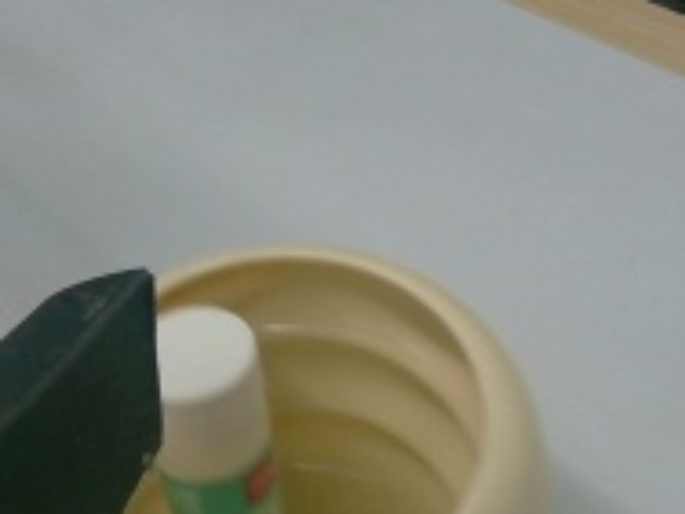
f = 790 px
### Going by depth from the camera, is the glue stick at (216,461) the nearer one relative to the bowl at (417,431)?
yes

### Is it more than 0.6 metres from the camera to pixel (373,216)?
no

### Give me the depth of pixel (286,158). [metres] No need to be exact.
0.35 metres

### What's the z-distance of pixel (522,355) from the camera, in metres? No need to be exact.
0.27 metres

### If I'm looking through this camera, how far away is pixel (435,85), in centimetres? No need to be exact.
39 centimetres

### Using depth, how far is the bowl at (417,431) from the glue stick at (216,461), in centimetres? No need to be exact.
5 centimetres

